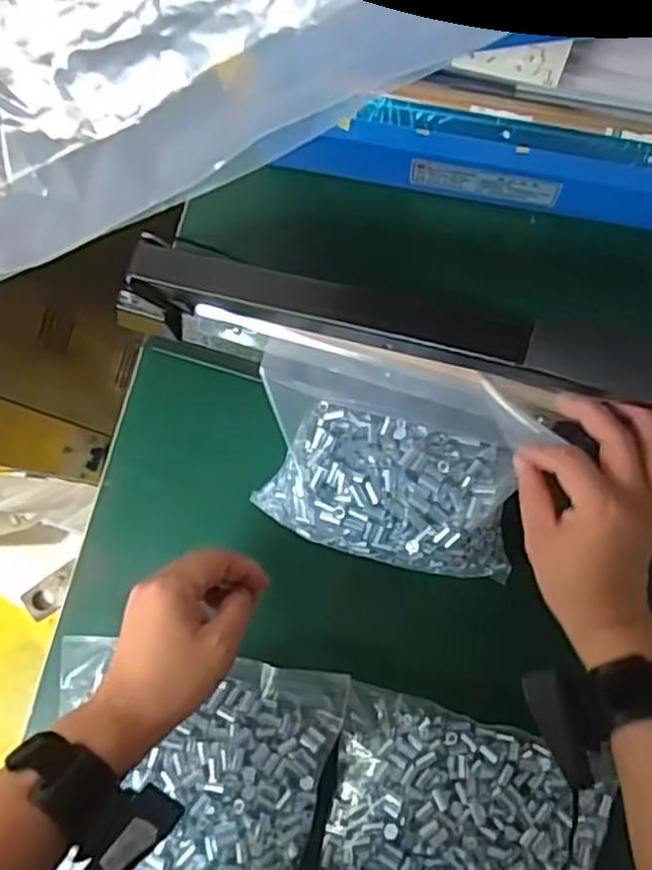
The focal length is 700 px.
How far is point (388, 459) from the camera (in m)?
0.505
